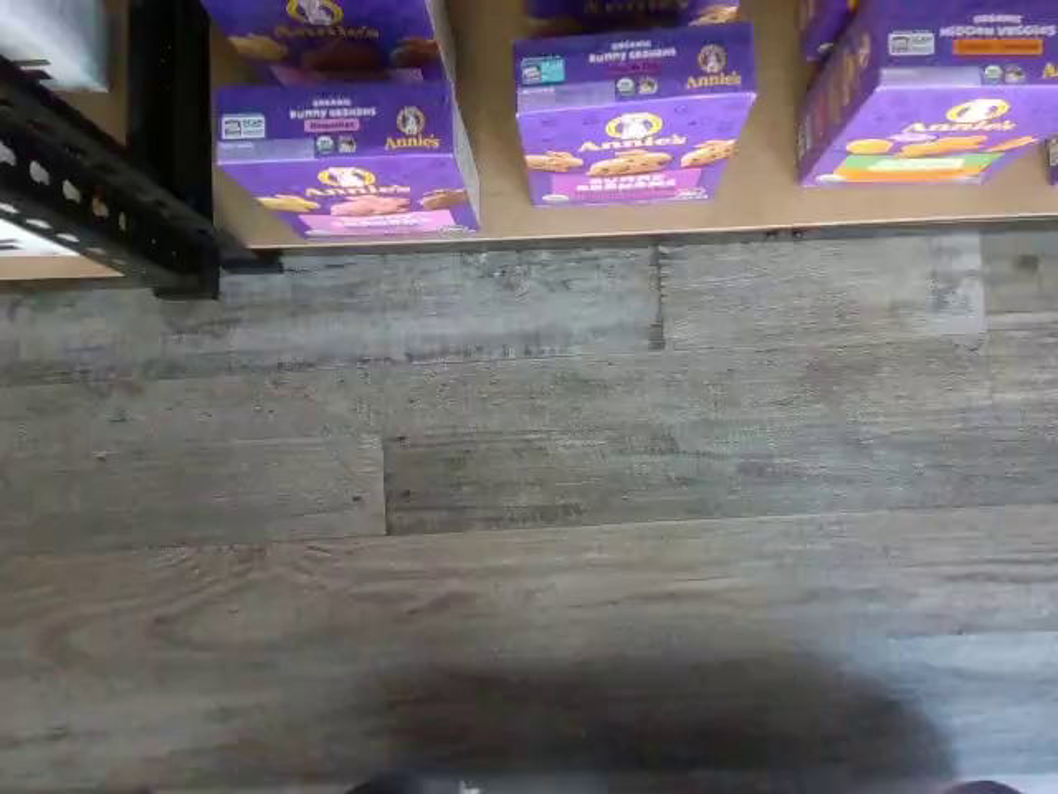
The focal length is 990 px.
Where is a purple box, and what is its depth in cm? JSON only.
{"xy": [630, 116], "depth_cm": 59.2}
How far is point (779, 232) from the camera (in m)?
0.837
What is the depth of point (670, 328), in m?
0.834
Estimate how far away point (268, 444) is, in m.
0.839
